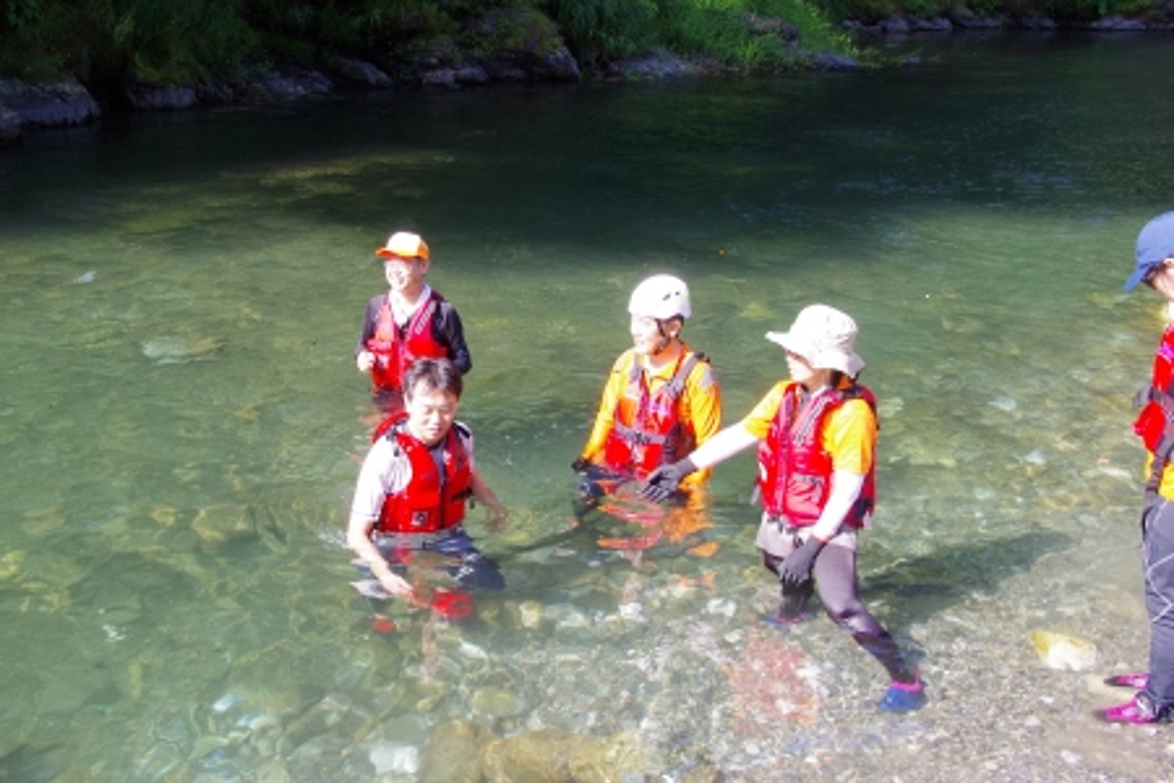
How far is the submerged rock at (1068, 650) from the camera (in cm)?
528.7
